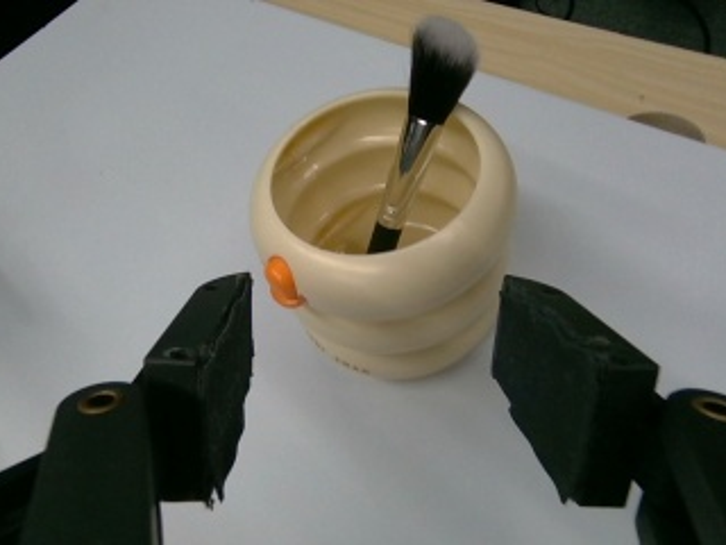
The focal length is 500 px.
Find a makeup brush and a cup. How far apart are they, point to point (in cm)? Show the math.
Makeup brush: at (445, 46), depth ≈ 17.0 cm
Cup: at (395, 309), depth ≈ 17.1 cm
Gap in the image plane ≈ 9.3 cm
Depth gap = 17.1 − 17.0 = 0.1 cm
Total distance = √(gap in the image plane² + depth gap²) = √(9.3² + 0.1²) = 9.3 cm
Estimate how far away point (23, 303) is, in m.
0.33
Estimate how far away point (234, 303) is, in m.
0.09
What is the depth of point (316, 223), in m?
0.24
